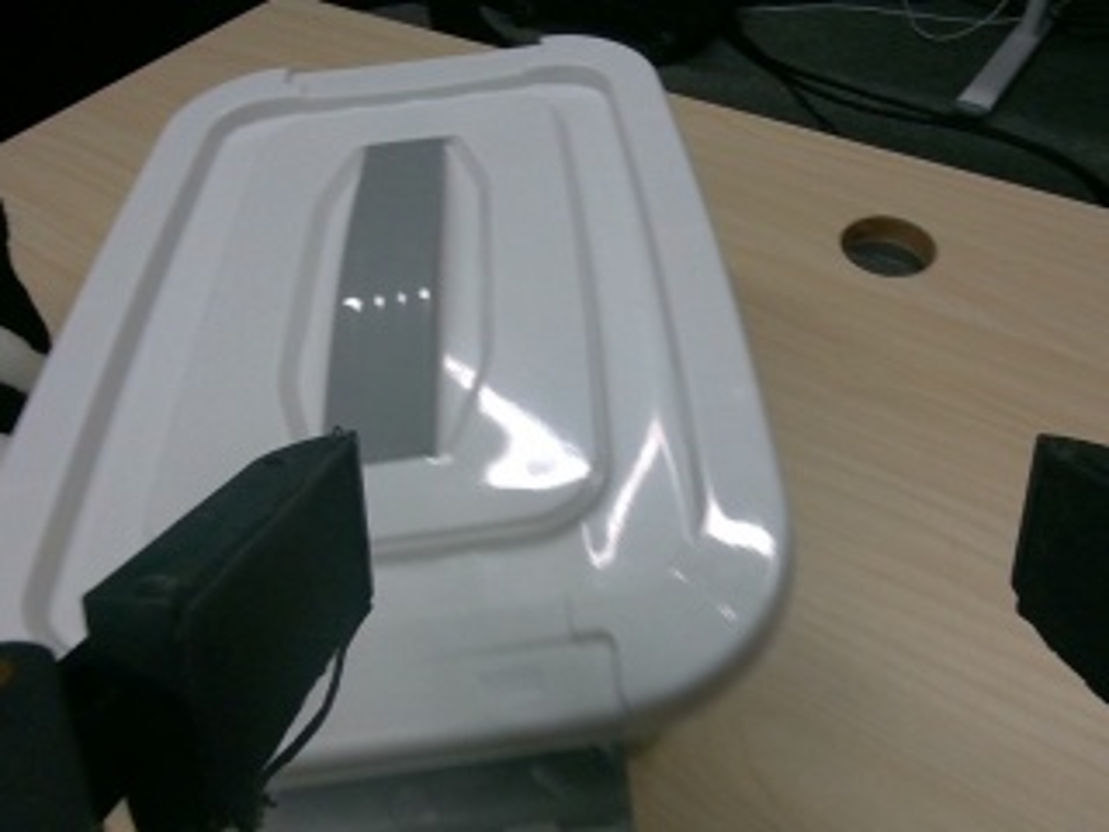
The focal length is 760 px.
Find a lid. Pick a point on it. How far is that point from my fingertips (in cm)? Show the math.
Where the fingertips would meet: pixel (682, 459), depth ≈ 11.2 cm
Lid: pixel (410, 400), depth ≈ 17.5 cm
Ahead = object depth - fingertip depth = 17.5 - 11.2 = 6.3 cm
Right of the fingertips ≈ -5.8 cm
Down from the fingertips ≈ -1.0 cm
Straight-line distance = √(ahead² + right² + down²) = √(6.3² + (-5.8)² + (-1.0)²) = 8.6 cm
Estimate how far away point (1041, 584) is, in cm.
8.8
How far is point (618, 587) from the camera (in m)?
0.143
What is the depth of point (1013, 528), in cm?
29.2
